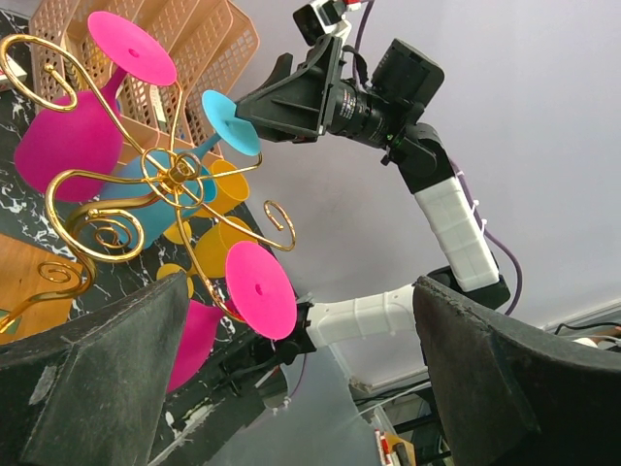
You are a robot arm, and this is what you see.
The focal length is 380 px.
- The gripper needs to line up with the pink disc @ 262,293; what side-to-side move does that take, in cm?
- 2.8 centimeters left
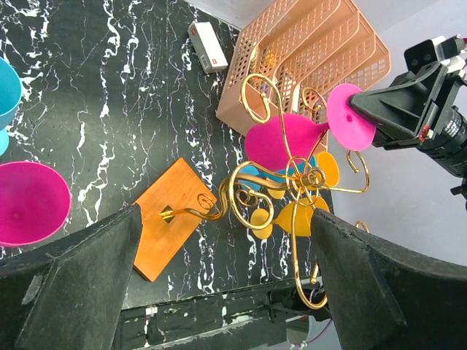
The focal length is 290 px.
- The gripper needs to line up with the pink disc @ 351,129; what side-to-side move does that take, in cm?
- 13.3 centimeters right
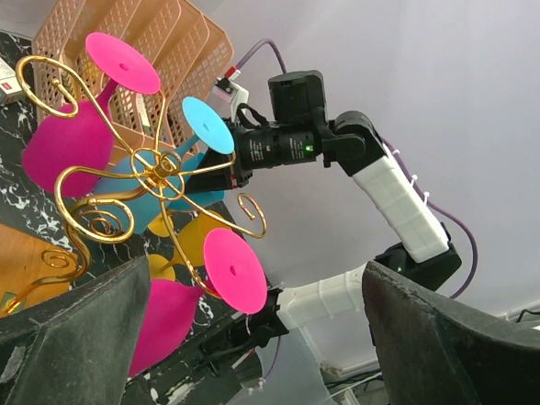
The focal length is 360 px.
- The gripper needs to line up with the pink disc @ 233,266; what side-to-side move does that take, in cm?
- 1.9 centimeters left
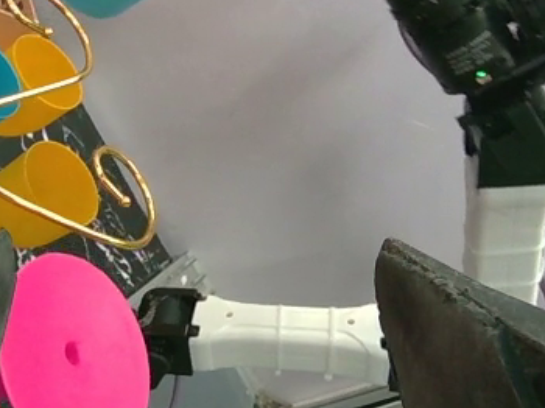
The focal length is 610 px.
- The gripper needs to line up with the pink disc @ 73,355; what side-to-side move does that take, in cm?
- 4.4 centimeters left
